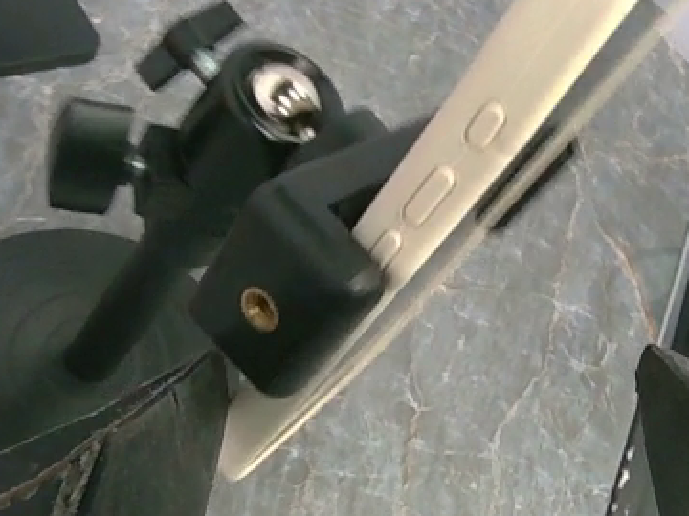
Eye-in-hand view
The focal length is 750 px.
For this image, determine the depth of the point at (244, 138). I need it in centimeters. Maybe 14.5 cm.
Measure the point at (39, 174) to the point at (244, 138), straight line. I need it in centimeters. About 19.5 cm, straight-line.
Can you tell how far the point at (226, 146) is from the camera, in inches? The point at (226, 146) sits about 5.9 in away.
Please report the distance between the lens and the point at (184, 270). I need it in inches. Estimated at 7.8 in.
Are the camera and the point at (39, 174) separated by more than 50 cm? no
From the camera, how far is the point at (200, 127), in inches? About 6.0 in.
